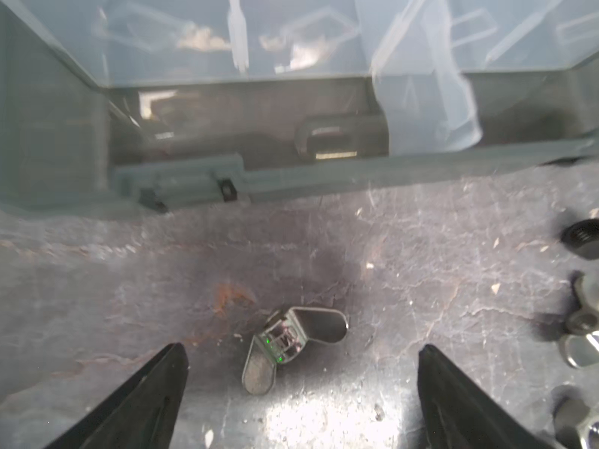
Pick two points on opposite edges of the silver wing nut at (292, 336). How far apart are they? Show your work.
Physical span ≈ 5.2 cm
Opposite edges: (242, 372), (332, 309)
Span in pixels = √((332 - 242)² + (372 - 309)²) = 110 px
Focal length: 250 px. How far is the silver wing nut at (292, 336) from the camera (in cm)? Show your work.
Distance = focal length × physical span / span in pixels = 250 × 5.2 / 110 = 11.8 cm
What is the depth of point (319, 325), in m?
0.13
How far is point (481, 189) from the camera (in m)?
0.15
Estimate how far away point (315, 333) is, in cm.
12.6
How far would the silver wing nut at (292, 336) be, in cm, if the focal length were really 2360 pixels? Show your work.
Distance = focal length × physical span / span in pixels = 2360 × 5.2 / 110 = 111.6 cm
